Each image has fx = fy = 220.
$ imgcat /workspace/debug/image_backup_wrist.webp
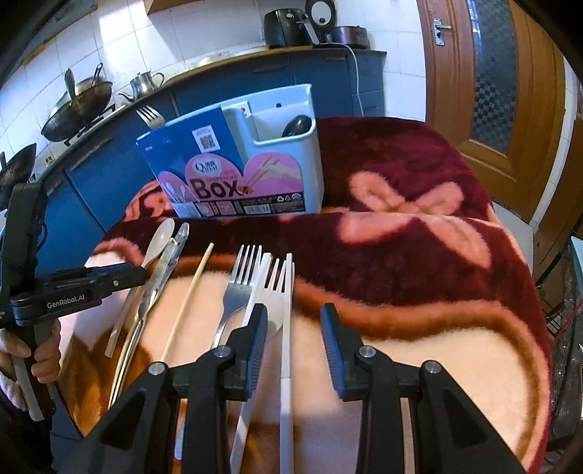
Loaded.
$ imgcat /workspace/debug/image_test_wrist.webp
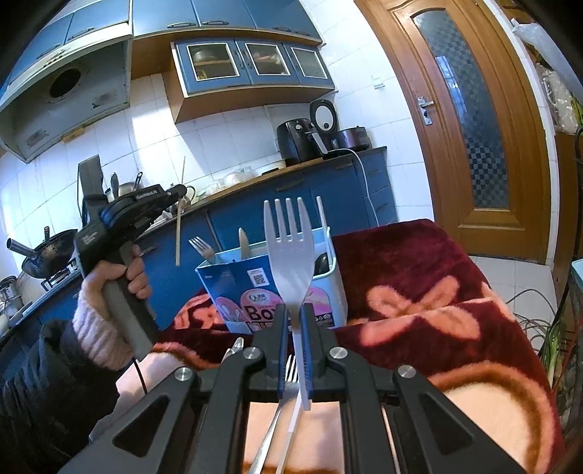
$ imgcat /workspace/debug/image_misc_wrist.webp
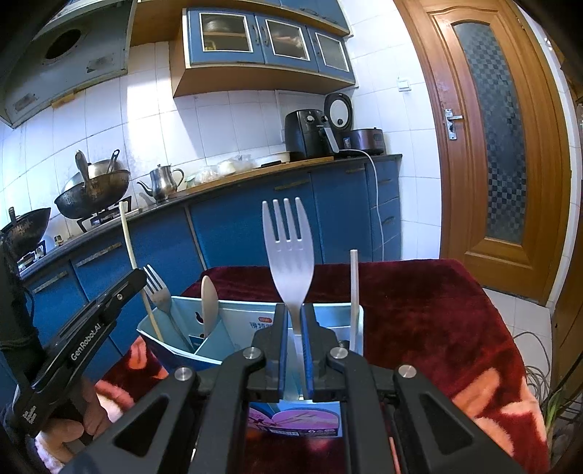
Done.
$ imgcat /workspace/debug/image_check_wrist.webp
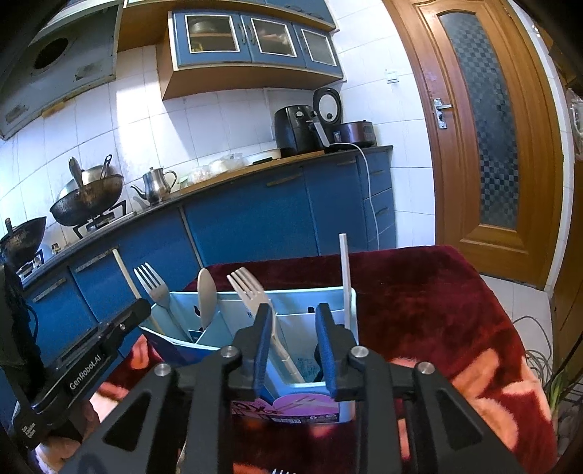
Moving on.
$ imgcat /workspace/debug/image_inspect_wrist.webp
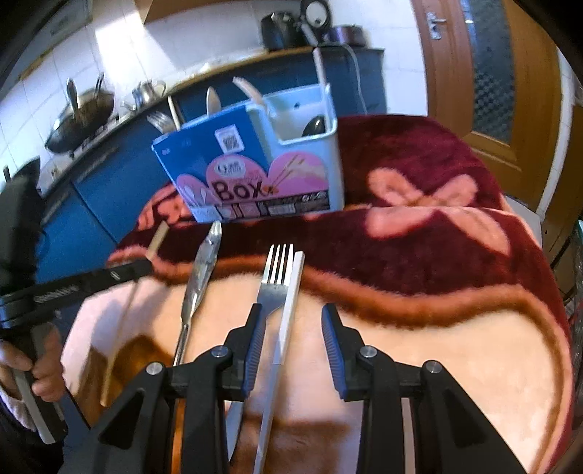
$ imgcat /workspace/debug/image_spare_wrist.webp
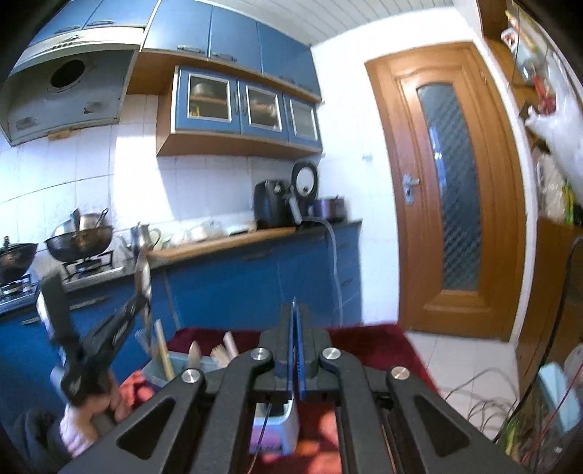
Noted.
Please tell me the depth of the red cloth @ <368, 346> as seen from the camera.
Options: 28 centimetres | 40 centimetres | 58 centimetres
40 centimetres
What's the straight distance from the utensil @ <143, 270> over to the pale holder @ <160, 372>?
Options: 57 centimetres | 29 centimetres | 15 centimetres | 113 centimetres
15 centimetres
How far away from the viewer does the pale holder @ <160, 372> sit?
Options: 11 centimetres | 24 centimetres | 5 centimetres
24 centimetres
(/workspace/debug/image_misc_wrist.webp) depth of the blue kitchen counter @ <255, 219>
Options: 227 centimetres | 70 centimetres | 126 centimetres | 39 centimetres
70 centimetres
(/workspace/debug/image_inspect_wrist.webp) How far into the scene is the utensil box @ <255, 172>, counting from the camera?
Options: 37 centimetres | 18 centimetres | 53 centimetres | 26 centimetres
18 centimetres
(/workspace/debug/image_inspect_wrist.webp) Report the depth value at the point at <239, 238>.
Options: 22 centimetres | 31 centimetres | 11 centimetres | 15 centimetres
22 centimetres
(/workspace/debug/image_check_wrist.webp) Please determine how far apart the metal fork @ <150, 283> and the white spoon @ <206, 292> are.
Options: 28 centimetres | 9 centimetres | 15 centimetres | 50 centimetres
9 centimetres
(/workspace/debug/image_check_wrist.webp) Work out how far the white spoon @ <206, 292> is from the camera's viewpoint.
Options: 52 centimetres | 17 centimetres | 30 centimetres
17 centimetres
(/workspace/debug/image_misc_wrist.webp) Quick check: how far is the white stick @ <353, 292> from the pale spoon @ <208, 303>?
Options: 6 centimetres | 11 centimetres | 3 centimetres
11 centimetres
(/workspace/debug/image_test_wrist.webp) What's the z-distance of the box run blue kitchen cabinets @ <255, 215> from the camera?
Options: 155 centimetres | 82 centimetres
82 centimetres
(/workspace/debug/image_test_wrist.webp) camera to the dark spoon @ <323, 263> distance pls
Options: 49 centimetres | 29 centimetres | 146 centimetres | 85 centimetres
29 centimetres
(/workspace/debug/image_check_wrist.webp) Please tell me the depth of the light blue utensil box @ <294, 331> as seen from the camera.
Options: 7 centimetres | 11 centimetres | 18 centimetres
18 centimetres
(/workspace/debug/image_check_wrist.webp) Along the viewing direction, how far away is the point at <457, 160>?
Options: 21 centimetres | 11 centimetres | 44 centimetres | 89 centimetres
89 centimetres
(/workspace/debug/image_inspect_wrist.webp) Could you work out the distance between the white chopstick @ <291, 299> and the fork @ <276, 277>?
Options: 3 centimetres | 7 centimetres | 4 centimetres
3 centimetres
